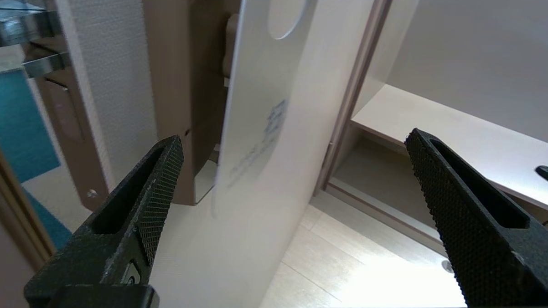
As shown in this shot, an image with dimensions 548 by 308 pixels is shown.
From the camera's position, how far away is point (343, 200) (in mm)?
1336

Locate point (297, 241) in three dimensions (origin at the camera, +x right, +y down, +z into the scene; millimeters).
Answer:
(88, 339, 1151)

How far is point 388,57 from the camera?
1232 millimetres

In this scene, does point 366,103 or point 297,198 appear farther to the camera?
point 366,103

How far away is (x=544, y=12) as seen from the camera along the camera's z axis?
105.8cm

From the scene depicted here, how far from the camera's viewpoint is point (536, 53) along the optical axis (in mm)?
1117

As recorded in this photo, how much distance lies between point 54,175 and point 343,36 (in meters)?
1.454

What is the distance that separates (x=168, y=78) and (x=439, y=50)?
56.18 inches

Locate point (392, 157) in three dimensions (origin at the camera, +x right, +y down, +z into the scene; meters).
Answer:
(0.609, 0.019, 1.540)

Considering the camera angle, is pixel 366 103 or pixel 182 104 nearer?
pixel 182 104

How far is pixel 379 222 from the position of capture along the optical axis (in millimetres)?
1278

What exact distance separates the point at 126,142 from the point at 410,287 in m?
1.198

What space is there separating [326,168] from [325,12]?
2.704 feet

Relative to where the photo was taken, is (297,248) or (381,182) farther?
(381,182)

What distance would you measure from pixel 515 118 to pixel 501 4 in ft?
1.495

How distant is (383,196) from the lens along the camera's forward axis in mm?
1337

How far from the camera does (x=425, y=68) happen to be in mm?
1333

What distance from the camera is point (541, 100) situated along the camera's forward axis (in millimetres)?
1169

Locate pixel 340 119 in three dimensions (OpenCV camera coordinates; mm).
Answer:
(243, -127, 1091)

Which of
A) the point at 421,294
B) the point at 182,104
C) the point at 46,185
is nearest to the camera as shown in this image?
the point at 182,104

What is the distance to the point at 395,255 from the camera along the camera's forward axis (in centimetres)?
116.7

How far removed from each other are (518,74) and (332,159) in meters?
0.792

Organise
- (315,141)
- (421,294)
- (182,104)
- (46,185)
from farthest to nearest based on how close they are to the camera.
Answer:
(46,185), (421,294), (315,141), (182,104)
